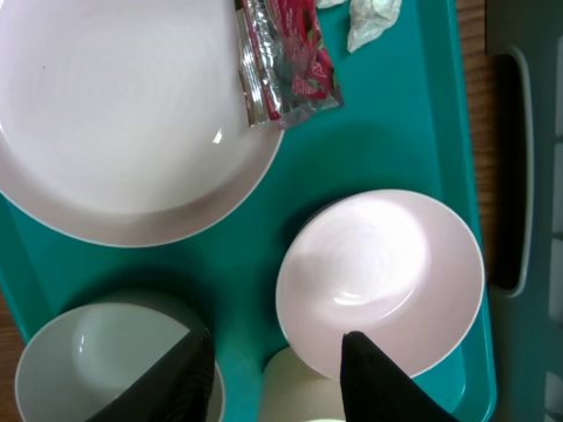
Operator: Pixel [182, 267] — depth? (in millimetres)
Robot: 251 millimetres
Operator: What distance is pixel [36, 50] from the camera at? (in millimetres)
Robot: 211 millimetres
Operator: Pixel [299, 353] or pixel [458, 374]: which one is farther away from the camera?
Robot: pixel [458, 374]
Operator: what is distance between pixel [299, 353] and pixel [387, 70]
(in millimetres)
Robot: 175 millimetres
Operator: Pixel [439, 389] or pixel [387, 70], farther from camera?
Robot: pixel [439, 389]
Operator: How far is pixel [182, 267] to pixel [36, 50]? (in millimetres)
Robot: 152 millimetres
Operator: Is pixel [96, 102] more distant from the camera than 400 millimetres?
Robot: nope
Operator: What is the Euclidean distance between pixel [96, 102] and pixel [458, 374]? (in millimetres)
Robot: 314 millimetres
